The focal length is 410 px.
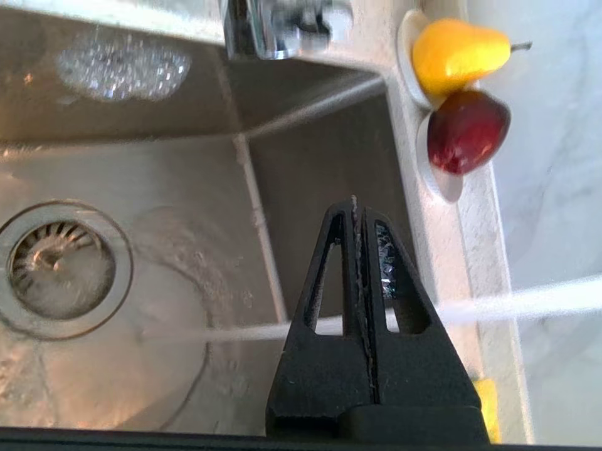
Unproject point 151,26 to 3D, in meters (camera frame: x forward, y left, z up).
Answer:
(0.202, 0.074, 0.098)

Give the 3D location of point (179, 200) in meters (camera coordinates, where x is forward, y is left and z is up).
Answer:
(0.448, 0.132, 0.028)

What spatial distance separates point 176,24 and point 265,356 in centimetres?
40.1

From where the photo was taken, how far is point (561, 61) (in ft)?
1.392

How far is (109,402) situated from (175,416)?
0.232 feet

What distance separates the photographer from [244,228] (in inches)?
20.16

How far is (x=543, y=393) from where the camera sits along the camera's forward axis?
1.621 feet

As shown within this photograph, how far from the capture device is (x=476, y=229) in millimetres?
503

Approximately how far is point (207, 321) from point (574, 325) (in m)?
0.424

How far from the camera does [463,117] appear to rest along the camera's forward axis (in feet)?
1.332

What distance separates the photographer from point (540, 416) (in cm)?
50.1

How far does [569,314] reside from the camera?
0.463 m

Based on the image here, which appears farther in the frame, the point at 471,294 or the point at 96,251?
the point at 471,294

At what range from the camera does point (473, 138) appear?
40.2 cm

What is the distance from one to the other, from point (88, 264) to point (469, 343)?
17.52 inches

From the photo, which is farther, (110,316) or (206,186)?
(206,186)

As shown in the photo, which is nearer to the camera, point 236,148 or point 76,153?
point 76,153

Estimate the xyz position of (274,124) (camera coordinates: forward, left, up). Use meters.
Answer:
(0.491, 0.032, 0.122)

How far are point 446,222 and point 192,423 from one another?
35.7 centimetres

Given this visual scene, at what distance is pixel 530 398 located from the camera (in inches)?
19.90

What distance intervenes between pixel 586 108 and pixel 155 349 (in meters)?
0.509
